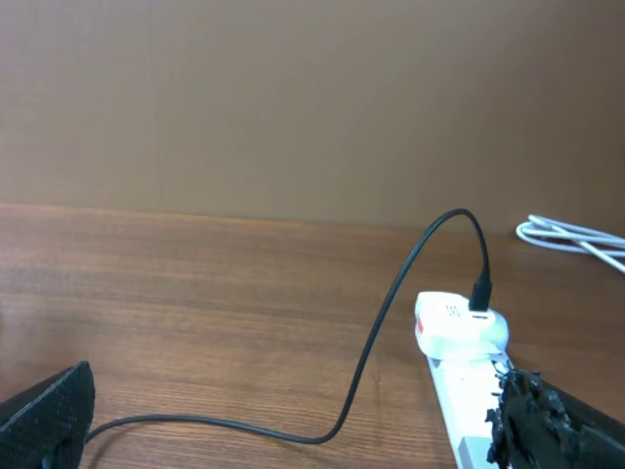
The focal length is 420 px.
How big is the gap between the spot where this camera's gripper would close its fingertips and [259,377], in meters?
0.266

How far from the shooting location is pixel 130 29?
1.723 feet

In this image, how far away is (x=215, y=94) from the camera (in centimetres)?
55.8

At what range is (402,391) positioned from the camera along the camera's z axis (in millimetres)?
343

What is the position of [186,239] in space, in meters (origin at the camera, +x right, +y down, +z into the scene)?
(-0.168, 0.006, 0.558)

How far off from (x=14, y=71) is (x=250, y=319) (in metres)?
0.477

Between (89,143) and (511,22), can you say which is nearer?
(511,22)

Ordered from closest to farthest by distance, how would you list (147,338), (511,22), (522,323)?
(147,338) → (522,323) → (511,22)

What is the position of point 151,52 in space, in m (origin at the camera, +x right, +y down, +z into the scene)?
(-0.208, -0.235, 0.536)

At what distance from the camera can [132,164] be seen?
1.978 ft

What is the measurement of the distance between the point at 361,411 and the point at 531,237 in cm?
42.2

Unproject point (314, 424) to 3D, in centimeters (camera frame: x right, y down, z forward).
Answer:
(0.1, 13.8, 30.8)

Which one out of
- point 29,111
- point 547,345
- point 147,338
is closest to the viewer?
point 147,338

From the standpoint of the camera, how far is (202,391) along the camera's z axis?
0.327m

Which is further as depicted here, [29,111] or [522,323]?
[29,111]

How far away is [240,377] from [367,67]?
0.405 metres

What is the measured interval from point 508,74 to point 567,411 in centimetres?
55.9

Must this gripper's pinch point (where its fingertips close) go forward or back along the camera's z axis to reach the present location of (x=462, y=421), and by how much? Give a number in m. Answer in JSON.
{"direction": "forward", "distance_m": 0.197}

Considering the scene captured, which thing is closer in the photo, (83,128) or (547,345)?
(547,345)

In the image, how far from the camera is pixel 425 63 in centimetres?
53.6

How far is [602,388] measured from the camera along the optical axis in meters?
0.362

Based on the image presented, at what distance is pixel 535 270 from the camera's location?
0.543 m

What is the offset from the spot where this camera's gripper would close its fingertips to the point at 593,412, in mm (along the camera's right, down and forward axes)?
(51, -4, -22)

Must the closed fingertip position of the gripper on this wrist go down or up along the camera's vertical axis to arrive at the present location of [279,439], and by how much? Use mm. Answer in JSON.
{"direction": "down", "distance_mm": 108}

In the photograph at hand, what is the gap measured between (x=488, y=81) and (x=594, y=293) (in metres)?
0.287

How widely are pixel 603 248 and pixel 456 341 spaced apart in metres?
0.397

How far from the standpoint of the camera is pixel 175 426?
11.64 inches
